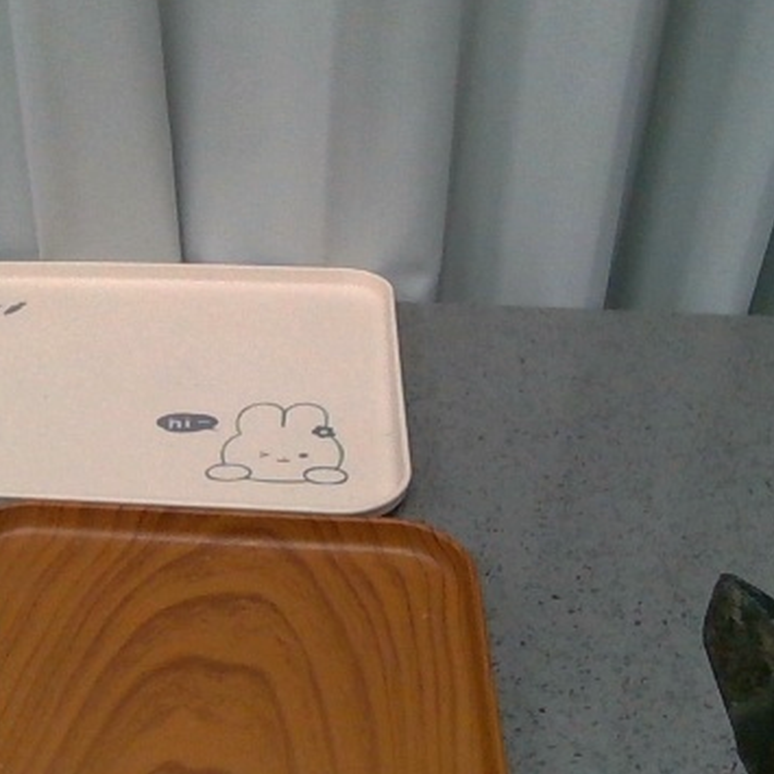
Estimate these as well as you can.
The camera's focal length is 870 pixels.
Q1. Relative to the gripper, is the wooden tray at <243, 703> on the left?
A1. yes

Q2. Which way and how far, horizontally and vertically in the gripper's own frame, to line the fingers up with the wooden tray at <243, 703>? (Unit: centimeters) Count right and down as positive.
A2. [-1.5, 18.1]

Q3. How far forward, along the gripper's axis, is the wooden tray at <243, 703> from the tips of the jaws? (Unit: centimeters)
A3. 14.0

